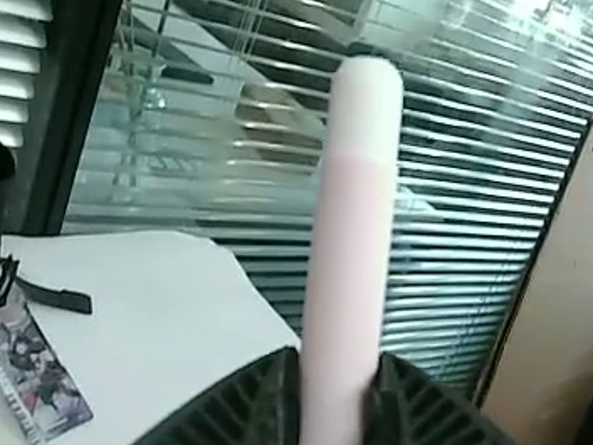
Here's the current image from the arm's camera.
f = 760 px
In this image, which is closer: the spot at pixel [530, 182] or the spot at pixel [31, 393]? Answer: the spot at pixel [31, 393]
what's the real distance the spot at pixel [316, 418] to the spot at pixel [31, 393]
Measure in cm. No need to be exact. Answer: ~40 centimetres
Which is closest to the camera between the spot at pixel [561, 346] and the spot at pixel [316, 418]? Answer: the spot at pixel [316, 418]
What's the camera depth reading for the spot at pixel [410, 246], in cm? No need to be exact. Answer: ~104 centimetres
What distance is the spot at pixel [577, 271] from the camera at, in cm? No need to be exact. Answer: ~121 centimetres
How far is the spot at pixel [153, 398] from me, looking through this camera, in cm? No need to be exact. Answer: ~55 centimetres
Estimate the true distance between the spot at pixel [530, 182] and the spot at pixel [153, 398]. Measure in cm. No need to be exact. Answer: ~75 centimetres
